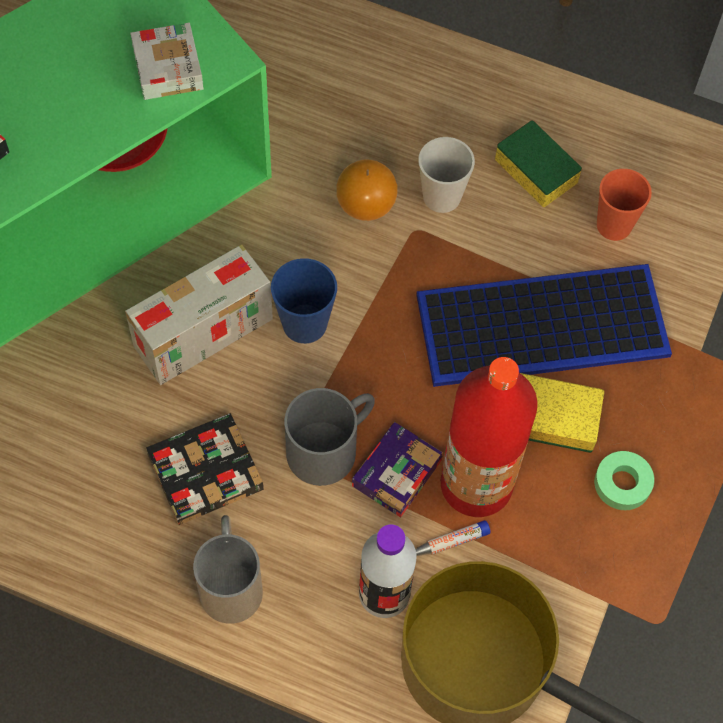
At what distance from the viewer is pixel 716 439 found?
1.906 metres

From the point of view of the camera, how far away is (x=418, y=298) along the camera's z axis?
196.9 cm

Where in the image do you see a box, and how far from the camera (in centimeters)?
[204,468], 184.8 centimeters

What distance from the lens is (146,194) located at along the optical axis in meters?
2.034

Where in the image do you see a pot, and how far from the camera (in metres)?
[486, 648], 1.781 metres

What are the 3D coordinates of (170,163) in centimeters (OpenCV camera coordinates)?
(-25.1, -26.1, 205.6)

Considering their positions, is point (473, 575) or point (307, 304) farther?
point (307, 304)

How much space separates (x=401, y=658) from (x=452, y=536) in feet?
0.513

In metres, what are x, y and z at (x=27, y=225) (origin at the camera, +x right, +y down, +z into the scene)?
(-0.430, -0.175, 2.009)

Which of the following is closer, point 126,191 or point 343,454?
point 343,454

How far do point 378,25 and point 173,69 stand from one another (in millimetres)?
462

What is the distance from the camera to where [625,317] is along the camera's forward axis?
195.9cm

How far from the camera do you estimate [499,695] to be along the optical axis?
175.8cm

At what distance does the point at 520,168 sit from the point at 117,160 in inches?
20.77

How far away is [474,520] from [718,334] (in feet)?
4.196

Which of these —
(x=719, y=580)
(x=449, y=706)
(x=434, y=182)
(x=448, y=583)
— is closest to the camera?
(x=449, y=706)

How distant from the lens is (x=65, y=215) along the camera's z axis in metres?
2.017

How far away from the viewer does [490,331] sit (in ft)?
6.383

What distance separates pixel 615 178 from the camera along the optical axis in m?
1.985
